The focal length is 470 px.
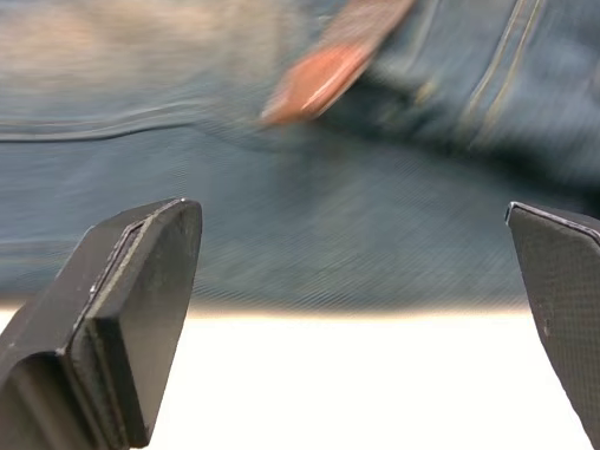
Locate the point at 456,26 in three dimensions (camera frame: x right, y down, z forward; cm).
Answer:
(7.3, -9.2, 21.0)

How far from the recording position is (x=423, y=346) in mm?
168

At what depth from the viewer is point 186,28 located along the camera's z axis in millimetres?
276

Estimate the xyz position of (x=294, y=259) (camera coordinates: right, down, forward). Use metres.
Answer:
(-0.002, 0.013, 0.183)

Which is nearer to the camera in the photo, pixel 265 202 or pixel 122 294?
pixel 122 294

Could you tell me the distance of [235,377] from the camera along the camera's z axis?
169mm

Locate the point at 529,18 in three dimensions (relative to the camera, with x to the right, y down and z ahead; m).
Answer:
(0.107, -0.096, 0.207)

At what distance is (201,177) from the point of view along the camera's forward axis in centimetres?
20.9

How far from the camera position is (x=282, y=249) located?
0.605ft

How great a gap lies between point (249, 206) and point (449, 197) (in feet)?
0.272

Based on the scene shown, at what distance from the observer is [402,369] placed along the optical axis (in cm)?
16.5

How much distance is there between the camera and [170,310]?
84mm

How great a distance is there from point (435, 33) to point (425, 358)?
0.144m

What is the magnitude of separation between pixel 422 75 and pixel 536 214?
0.121m

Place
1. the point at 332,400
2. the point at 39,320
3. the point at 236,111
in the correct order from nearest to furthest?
the point at 39,320, the point at 332,400, the point at 236,111

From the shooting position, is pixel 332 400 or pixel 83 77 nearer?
pixel 332 400

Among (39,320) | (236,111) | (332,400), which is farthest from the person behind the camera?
(236,111)

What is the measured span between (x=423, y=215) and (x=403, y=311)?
1.61 inches

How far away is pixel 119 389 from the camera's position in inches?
2.67

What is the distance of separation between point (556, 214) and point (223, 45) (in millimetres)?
222

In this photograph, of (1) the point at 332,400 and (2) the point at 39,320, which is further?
(1) the point at 332,400

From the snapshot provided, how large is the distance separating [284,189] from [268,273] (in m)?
0.038

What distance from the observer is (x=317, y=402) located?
0.162 metres
